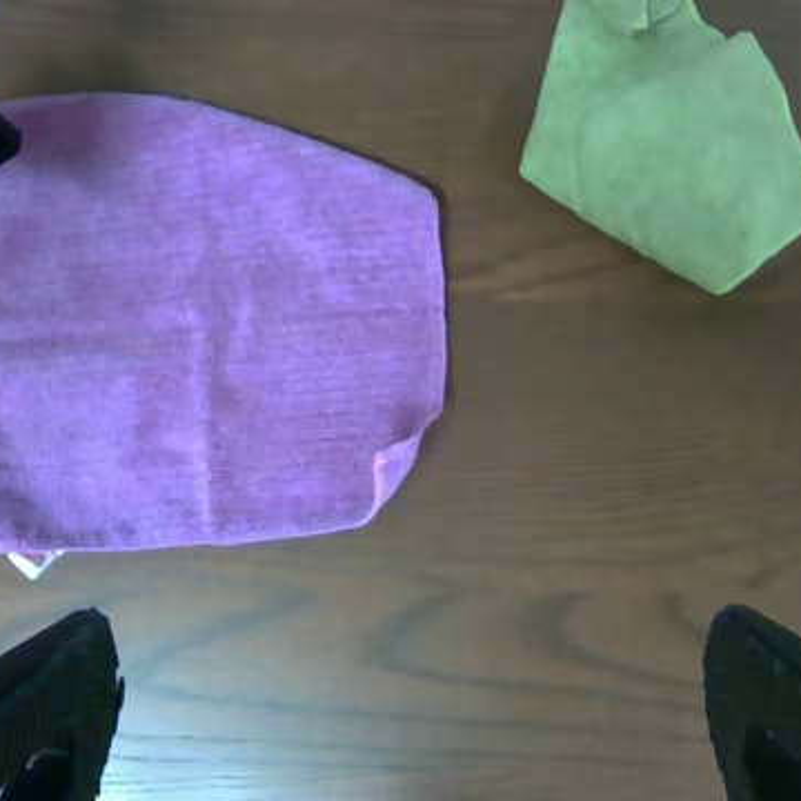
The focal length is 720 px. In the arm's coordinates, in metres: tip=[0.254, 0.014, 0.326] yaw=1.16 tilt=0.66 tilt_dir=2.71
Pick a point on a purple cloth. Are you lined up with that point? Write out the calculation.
Purple cloth: pixel (212, 321)
Where the gripper would land if lowered straight down: (393, 588)
Gap right in the image ≈ -0.115 m
Gap up in the image ≈ 0.161 m
Image right, in the arm's axes = (cos(yaw), sin(yaw)) = (cos(1.16), sin(1.16)) = (0.399, 0.917)
Image up, in the arm's axes = (-sin(yaw), cos(yaw)) = (-0.917, 0.399)
Move = gap right × image right + gap up × image up = -0.115 × (0.399, 0.917) + 0.161 × (-0.917, 0.399) = (-0.194, -0.041) m
Target = tip + move = (0.254, 0.014) + (-0.194, -0.041) = (0.060, -0.027) m
Distance to move = √((-0.194)² + (-0.041)²) = 0.198 m
Lined up (within 0.02 m)? 0.198 ≥ 0.02, so no
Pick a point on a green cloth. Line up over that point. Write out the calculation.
Green cloth: pixel (666, 152)
Where the gripper would land if lowered straight down: (393, 588)
Gap right in the image ≈ 0.166 m
Gap up in the image ≈ 0.264 m
Image right, in the arm's axes = (cos(yaw), sin(yaw)) = (cos(1.16), sin(1.16)) = (0.399, 0.917)
Image up, in the arm's axes = (-sin(yaw), cos(yaw)) = (-0.917, 0.399)
Move = gap right × image right + gap up × image up = 0.166 × (0.399, 0.917) + 0.264 × (-0.917, 0.399) = (-0.176, 0.258) m
Target = tip + move = (0.254, 0.014) + (-0.176, 0.258) = (0.078, 0.272) m
Distance to move = √((-0.176)² + 0.258²) = 0.312 m
Already lined up (within 0.02 m)? 0.312 ≥ 0.02, so no
